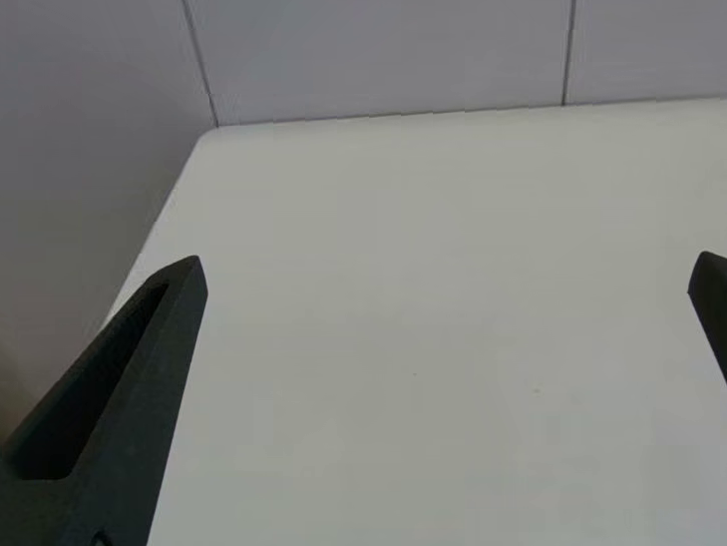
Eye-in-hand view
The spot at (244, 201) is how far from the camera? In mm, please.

approximately 625 millimetres

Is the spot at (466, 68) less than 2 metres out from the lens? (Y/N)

Y

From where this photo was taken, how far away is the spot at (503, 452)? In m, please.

approximately 0.373 metres

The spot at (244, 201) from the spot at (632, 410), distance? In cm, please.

approximately 39.8 centimetres

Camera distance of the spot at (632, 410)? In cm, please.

approximately 38.6 centimetres

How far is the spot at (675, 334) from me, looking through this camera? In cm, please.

approximately 43.3 centimetres

